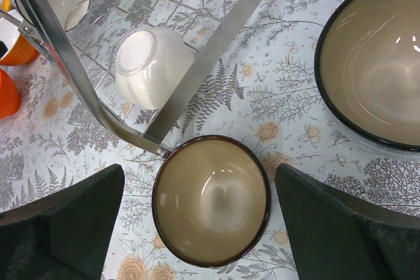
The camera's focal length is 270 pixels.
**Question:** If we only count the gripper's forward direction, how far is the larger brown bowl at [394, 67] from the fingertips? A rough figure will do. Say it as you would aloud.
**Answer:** Nine centimetres

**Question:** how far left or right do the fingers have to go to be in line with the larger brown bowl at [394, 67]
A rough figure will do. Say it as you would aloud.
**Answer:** Sixteen centimetres to the right

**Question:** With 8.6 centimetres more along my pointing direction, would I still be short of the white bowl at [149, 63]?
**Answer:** Yes

